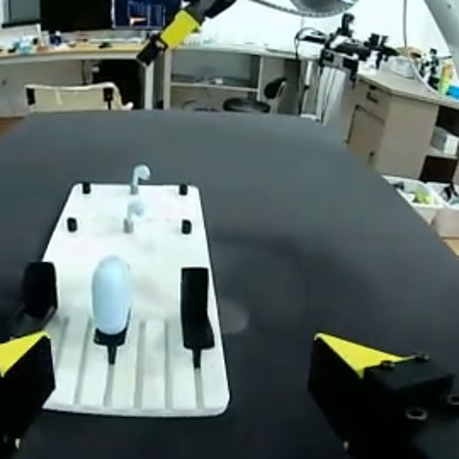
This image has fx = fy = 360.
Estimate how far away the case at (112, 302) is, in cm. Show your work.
Real span ~ 5.5 cm
Endpoints: (112, 255), (112, 337)
Span in pixels = 337 - 255 = 82 px
Depth = focal length * real span / span in pixels = 360 * 5.5 / 82 = 24.1 cm
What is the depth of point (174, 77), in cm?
267.7
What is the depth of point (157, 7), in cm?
243.4
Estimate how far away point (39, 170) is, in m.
0.49
